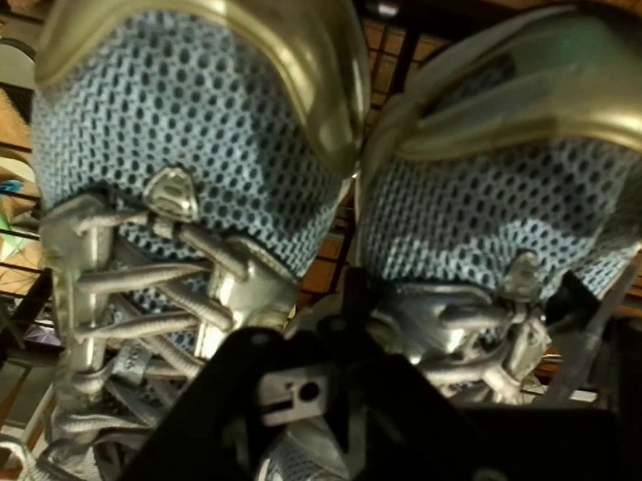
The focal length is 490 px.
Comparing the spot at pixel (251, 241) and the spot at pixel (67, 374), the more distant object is the spot at pixel (67, 374).
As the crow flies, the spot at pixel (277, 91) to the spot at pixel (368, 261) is 2.2 in.
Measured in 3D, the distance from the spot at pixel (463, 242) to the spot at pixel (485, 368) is 1.5 in.
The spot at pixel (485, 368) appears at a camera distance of 5.3 in.
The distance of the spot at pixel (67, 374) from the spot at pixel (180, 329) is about 1.8 in.
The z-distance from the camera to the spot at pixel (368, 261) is 5.7 in.
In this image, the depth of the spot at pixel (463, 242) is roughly 4.9 in.
